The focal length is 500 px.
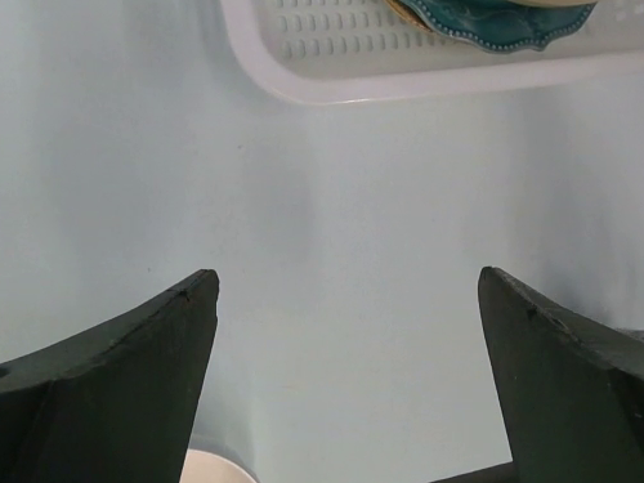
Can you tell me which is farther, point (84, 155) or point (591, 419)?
point (84, 155)

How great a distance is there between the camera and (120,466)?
9.1cm

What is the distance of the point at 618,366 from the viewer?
0.07 metres

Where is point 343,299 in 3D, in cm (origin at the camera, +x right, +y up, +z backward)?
(1.5, -3.8, -33.9)

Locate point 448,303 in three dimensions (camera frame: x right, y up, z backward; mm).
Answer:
(92, -45, -362)

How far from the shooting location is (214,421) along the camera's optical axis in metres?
0.32

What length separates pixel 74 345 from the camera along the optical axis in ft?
0.31

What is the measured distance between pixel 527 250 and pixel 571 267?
4.6 centimetres

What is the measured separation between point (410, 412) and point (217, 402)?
0.14m

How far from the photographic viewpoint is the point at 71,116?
285 mm

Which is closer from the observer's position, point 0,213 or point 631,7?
point 0,213

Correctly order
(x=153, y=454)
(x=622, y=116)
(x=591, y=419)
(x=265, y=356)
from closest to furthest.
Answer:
(x=591, y=419), (x=153, y=454), (x=265, y=356), (x=622, y=116)

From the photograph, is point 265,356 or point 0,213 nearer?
point 0,213

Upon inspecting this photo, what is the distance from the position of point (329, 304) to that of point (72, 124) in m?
0.19

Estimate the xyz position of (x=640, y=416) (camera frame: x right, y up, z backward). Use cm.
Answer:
(4.3, -2.3, -6.5)

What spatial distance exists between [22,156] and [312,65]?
17.3 centimetres

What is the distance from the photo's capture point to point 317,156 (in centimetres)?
32.7

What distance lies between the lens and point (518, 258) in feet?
1.23

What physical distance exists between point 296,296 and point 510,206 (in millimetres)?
175

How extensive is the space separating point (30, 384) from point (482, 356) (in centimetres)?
34.9

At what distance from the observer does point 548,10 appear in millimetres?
321

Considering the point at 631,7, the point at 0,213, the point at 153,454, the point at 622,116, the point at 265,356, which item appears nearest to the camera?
the point at 153,454

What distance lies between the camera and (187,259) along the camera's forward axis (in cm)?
30.9
